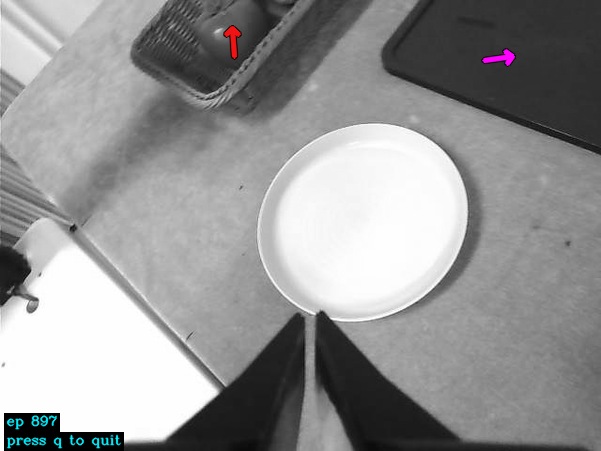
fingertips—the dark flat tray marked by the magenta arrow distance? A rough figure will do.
37 cm.
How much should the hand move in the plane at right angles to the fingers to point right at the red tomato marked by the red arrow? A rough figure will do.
Left by 8 cm, then up by 10 cm.
